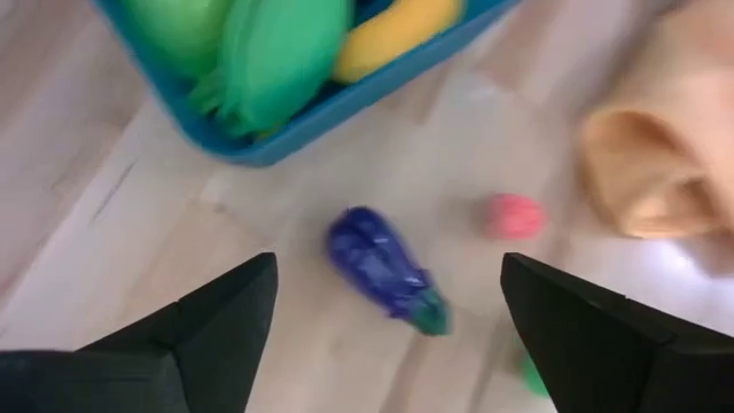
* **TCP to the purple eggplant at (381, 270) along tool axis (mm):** 53
